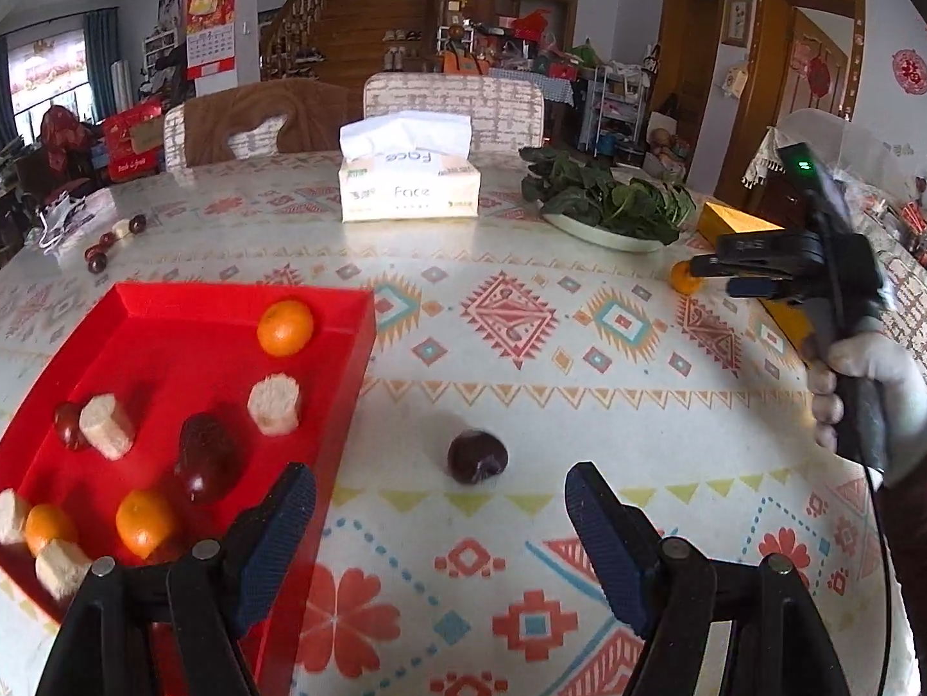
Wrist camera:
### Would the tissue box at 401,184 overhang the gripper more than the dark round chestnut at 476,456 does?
Yes

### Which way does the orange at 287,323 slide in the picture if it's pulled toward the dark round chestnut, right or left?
Right

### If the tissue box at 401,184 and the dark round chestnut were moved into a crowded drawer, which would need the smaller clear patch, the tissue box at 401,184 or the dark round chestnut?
The dark round chestnut

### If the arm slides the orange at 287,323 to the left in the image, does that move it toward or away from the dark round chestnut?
Away from

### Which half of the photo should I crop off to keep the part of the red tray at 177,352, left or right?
Right

